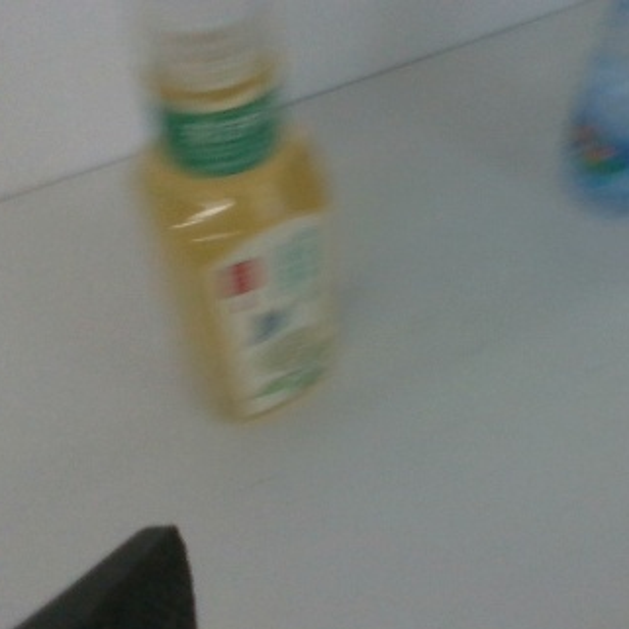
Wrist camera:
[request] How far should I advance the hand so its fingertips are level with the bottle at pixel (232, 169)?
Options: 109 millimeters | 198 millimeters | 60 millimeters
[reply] 198 millimeters
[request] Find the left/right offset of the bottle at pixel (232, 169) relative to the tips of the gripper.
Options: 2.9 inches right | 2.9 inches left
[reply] 2.9 inches left
